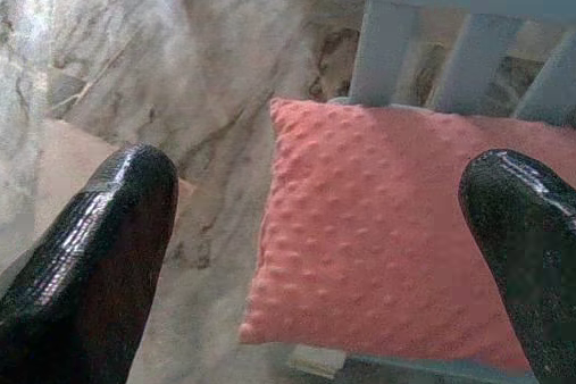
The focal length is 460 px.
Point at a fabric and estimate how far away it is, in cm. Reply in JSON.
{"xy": [373, 268], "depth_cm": 37.7}
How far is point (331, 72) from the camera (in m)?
0.896
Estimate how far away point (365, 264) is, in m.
0.378
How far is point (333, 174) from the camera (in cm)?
41.1
